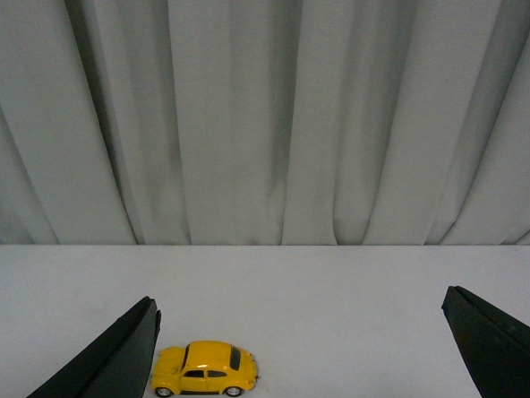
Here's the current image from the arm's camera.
Across and up/down, how far is the yellow beetle toy from where the TCP is pointing? Use inches. Use signs: + is right and down. -> -2.3, 8.5
find the forward offset of the yellow beetle toy from the fingertips along the gripper's pointing direction
Use inches. -> 5.5
